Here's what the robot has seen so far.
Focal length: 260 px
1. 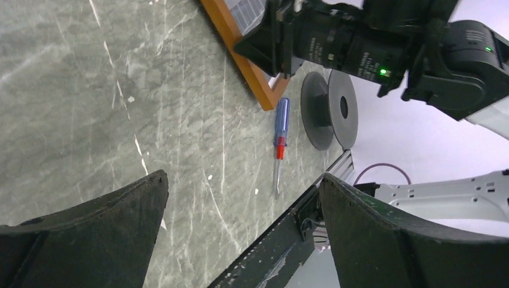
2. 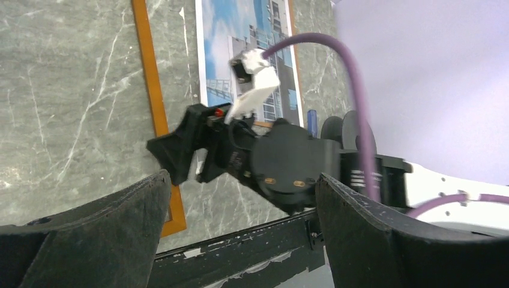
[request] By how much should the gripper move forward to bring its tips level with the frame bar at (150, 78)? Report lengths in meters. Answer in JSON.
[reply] {"estimate_m": 0.264}
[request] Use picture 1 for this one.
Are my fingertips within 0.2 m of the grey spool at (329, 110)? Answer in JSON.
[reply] {"estimate": false}
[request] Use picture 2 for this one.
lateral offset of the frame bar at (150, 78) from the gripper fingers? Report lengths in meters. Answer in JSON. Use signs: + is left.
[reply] {"left_m": 0.164}
